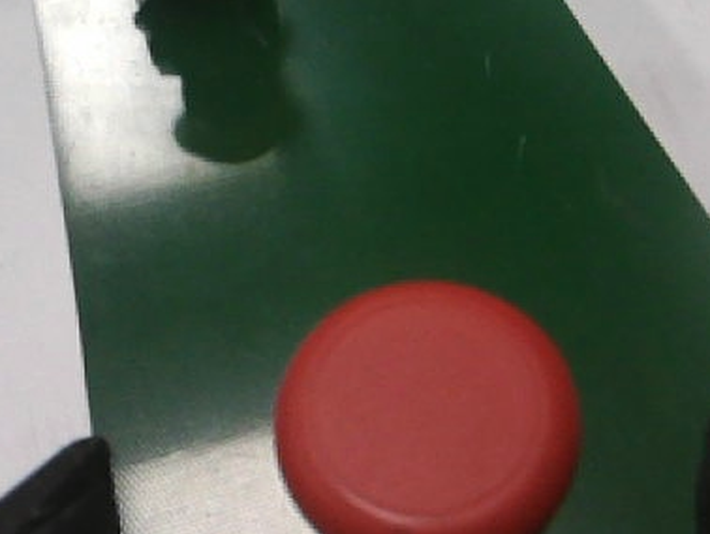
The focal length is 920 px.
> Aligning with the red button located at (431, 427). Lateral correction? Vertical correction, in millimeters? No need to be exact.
1 mm to the right and 8 mm up to line up with the red button located at (431, 427).
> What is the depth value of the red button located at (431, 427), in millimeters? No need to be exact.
Around 117 mm.
